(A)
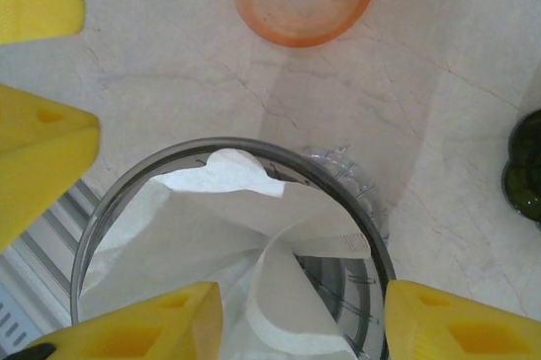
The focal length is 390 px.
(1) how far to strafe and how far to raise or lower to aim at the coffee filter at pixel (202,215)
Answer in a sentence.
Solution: Adjust 2.9 cm to the left and 0.5 cm up.
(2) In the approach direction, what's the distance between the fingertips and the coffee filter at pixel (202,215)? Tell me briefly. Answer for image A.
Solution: Estimated 2.8 cm.
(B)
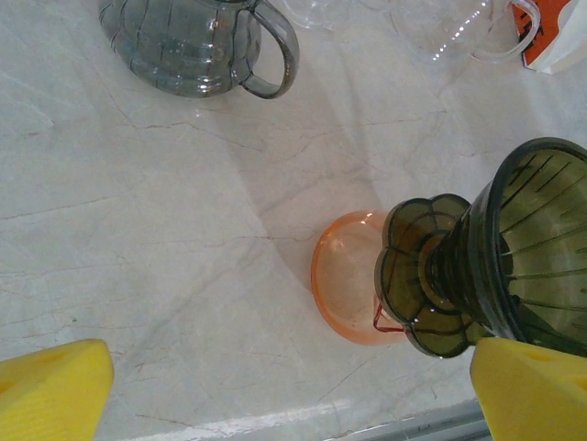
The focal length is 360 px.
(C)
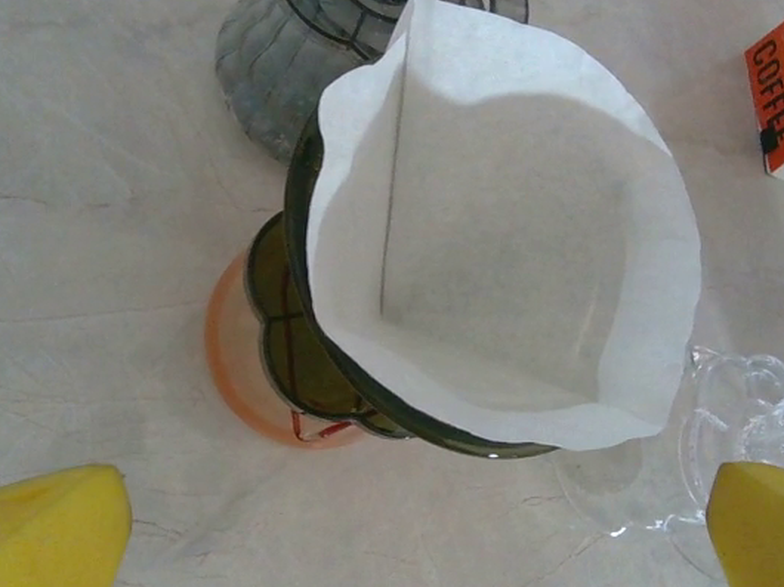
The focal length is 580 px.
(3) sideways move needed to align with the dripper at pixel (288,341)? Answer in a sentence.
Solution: My estimate is 4.1 cm to the left.
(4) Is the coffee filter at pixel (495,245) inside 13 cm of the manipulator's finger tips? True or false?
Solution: True.
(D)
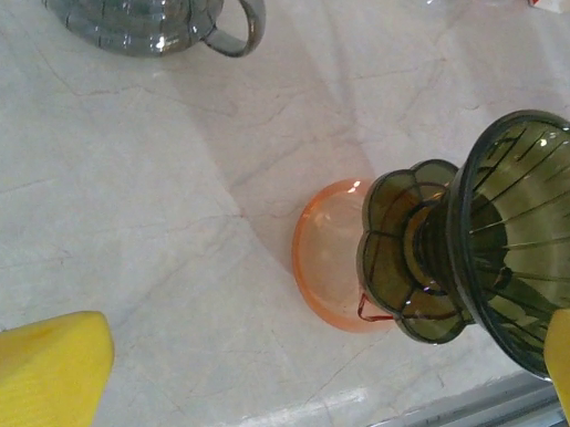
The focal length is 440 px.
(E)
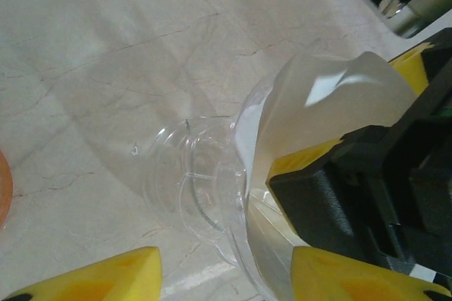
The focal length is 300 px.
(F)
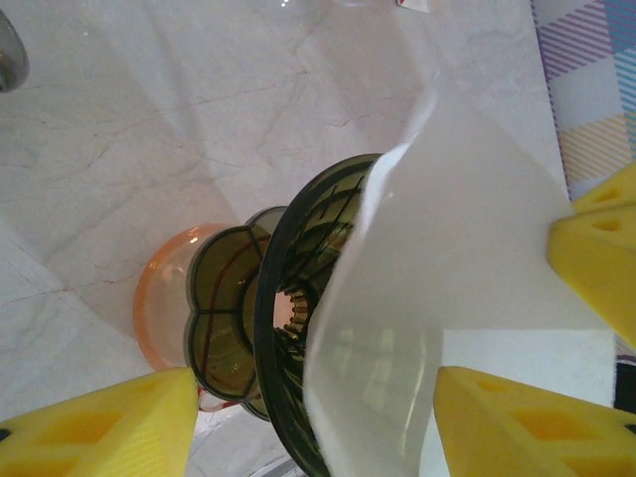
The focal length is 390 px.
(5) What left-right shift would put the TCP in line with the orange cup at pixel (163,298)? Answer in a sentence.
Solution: That's 9.0 cm to the left.
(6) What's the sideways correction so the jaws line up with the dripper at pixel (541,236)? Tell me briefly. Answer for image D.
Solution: 10.8 cm to the right, approximately.
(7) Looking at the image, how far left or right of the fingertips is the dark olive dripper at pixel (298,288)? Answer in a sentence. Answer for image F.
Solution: My estimate is 0.7 cm to the left.
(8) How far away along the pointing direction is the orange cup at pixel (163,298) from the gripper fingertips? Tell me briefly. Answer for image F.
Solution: Looks like 12.8 cm.
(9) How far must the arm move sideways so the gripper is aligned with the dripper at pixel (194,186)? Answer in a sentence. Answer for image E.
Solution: It's 2.7 cm to the left.
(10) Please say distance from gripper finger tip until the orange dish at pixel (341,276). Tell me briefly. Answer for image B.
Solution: Close to 19.8 cm.
